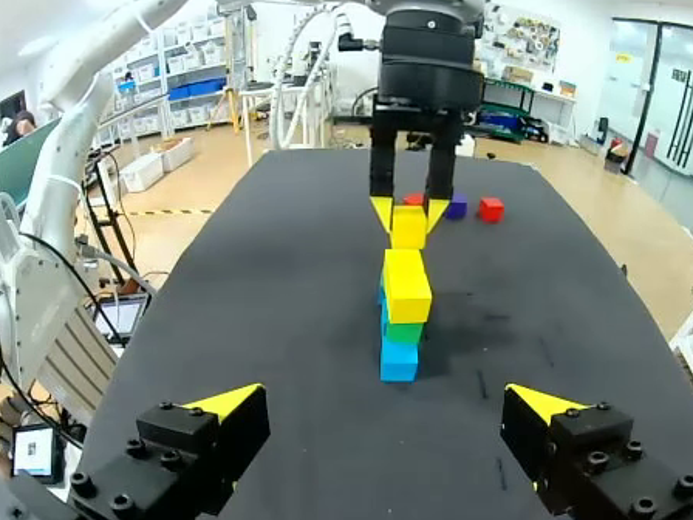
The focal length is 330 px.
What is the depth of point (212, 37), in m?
2.78
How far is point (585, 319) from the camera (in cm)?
36.2
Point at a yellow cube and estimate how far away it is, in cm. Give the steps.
Pixel: (406, 279)
Opposite edges: (384, 287), (429, 287)
Apparent span = 429 - 384 = 45 px
Physical span: about 3.5 cm
Depth = focal length * physical span / apparent span = 330 * 3.5 / 45 = 25.7 cm
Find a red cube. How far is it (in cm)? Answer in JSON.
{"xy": [491, 208], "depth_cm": 51.0}
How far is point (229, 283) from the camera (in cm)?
36.5
